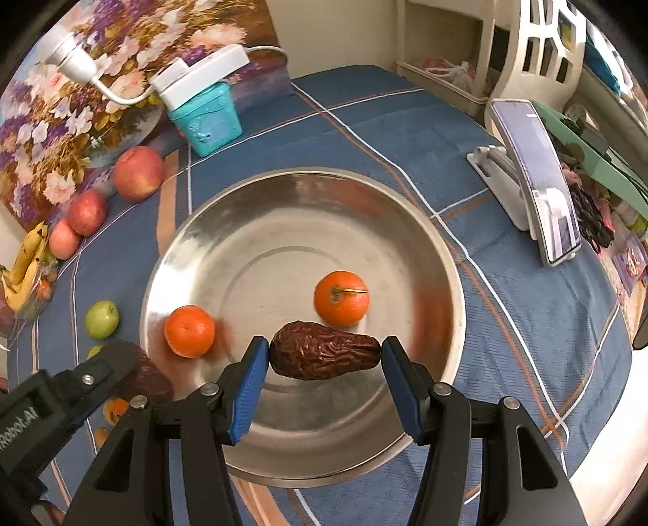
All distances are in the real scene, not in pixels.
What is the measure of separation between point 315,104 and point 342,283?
0.29m

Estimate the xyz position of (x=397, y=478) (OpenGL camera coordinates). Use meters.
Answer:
(0.049, -0.133, -0.120)

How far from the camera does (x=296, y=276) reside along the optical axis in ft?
0.62

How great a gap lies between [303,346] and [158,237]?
0.21 meters

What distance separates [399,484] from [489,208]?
0.24 metres

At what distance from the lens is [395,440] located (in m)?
0.11

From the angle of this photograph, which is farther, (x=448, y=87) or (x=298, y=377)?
(x=448, y=87)

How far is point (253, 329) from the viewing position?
0.18 metres

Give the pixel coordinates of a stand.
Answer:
(539, 182)

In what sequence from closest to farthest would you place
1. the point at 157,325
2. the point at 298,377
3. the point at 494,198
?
the point at 298,377
the point at 157,325
the point at 494,198

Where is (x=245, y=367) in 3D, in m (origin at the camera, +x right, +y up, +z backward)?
(-0.030, -0.034, -0.088)

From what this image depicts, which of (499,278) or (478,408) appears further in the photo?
(499,278)

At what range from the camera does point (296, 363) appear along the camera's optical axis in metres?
0.11

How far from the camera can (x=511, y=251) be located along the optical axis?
0.17m

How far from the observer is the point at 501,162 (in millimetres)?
191

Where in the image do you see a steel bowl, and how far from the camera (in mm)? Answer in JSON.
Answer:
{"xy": [284, 202], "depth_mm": 206}

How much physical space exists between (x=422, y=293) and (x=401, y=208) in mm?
62

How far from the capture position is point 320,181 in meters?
0.19

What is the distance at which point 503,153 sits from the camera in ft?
0.64
